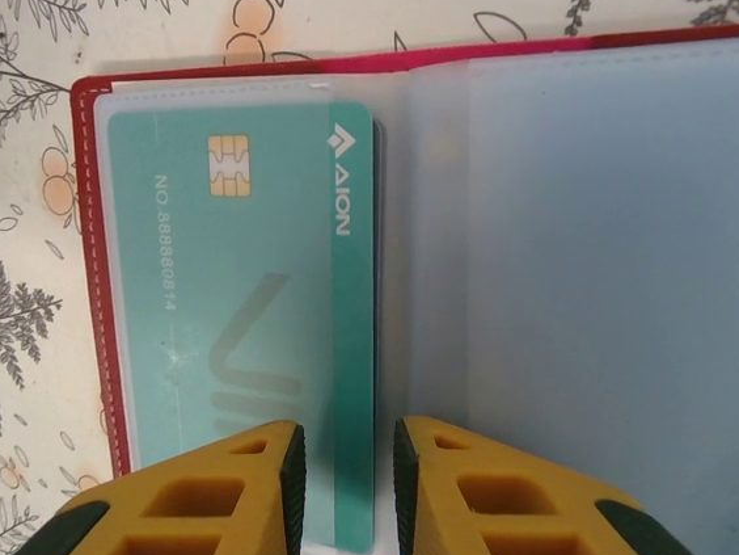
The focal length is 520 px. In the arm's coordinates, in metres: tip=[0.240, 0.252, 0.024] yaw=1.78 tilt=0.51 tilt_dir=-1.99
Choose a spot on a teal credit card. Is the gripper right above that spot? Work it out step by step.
Teal credit card: pixel (241, 336)
Spot straight below the gripper: (358, 434)
Gap right in the image ≈ -0.023 m
Gap up in the image ≈ 0.017 m
Image right, in the arm's axes = (cos(yaw), sin(yaw)) = (cos(1.78), sin(1.78)) = (-0.208, 0.978)
Image up, in the arm's axes = (-sin(yaw), cos(yaw)) = (-0.978, -0.208)
Move = gap right · image right + gap up · image up = -0.023 · (-0.208, 0.978) + 0.017 · (-0.978, -0.208) = (-0.012, -0.026) m
Goal = tip + move = (0.240, 0.252) + (-0.012, -0.026) = (0.228, 0.226) m
Length of the move = √((-0.012)² + (-0.026)²) = 0.029 m
Lined up (within 0.02 m)? 0.029 ≥ 0.02, so no
